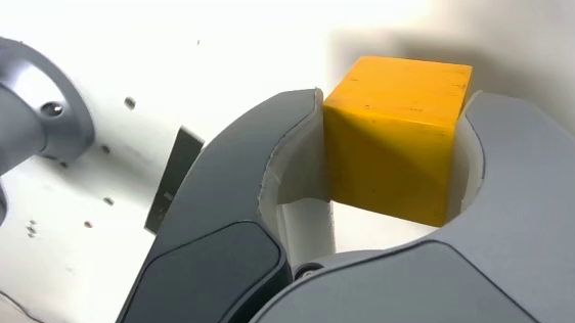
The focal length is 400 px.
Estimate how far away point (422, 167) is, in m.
0.112
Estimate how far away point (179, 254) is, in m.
0.072
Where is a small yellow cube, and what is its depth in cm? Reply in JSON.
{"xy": [399, 135], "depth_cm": 11.0}
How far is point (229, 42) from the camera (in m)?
0.225
